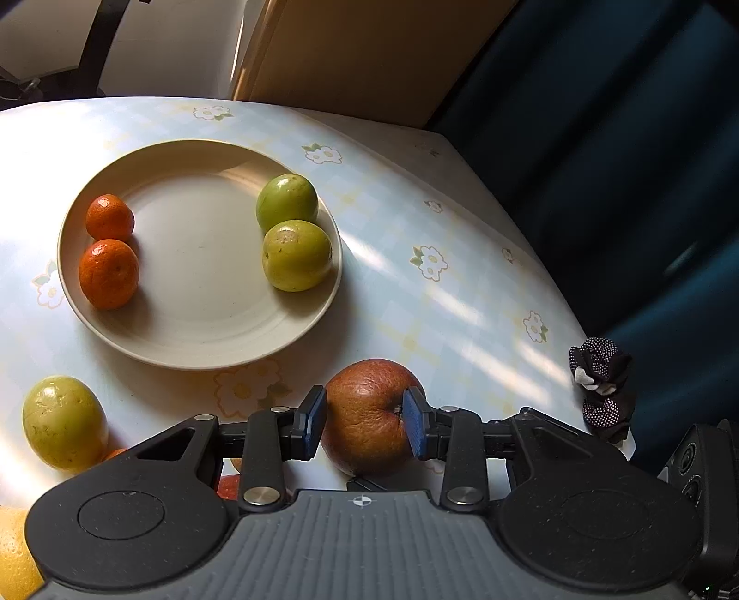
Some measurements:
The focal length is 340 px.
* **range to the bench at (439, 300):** 27.6 centimeters
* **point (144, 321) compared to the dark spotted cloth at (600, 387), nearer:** point (144, 321)
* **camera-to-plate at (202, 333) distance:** 17.3 centimeters
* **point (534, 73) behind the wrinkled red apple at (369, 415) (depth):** 23.6 centimeters
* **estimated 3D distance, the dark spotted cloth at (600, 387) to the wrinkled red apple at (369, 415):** 28.2 centimeters
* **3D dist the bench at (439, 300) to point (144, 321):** 21.5 centimeters
